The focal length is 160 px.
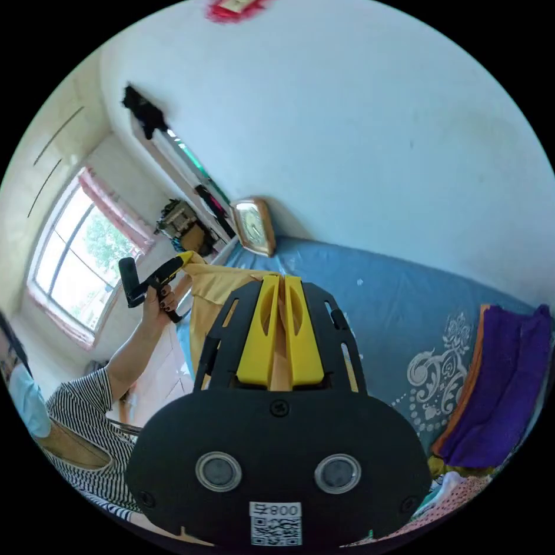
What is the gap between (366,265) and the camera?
65.8cm

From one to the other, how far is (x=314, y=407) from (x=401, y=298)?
2.077 ft

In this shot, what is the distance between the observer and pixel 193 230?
7.937 ft

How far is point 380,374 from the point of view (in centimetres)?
39.6

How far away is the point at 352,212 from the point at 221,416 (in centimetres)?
69.6

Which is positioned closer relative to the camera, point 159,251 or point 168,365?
point 168,365

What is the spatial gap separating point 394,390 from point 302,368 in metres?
0.525

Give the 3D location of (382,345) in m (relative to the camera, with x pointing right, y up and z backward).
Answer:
(0.343, -0.221, -0.448)

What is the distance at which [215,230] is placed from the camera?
7.850ft

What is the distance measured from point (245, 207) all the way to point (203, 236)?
1.907 metres

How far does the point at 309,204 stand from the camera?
27.92 inches

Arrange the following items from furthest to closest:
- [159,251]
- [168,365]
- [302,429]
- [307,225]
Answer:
1. [159,251]
2. [168,365]
3. [307,225]
4. [302,429]

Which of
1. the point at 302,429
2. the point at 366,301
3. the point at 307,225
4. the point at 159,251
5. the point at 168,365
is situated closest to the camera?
the point at 302,429

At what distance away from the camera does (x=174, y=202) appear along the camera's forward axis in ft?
6.990

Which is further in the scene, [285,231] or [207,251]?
[207,251]

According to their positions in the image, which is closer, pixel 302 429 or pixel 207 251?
pixel 302 429

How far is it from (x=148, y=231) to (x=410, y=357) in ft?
12.344

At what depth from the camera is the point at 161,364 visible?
219.5 centimetres

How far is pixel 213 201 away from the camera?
1.204m

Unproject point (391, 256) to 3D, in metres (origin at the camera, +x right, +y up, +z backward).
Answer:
(0.491, 0.094, -0.613)

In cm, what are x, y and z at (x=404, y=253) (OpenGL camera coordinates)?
(51.4, 10.1, -54.9)

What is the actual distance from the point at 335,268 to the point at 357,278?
0.121 meters

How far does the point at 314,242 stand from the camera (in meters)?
0.925
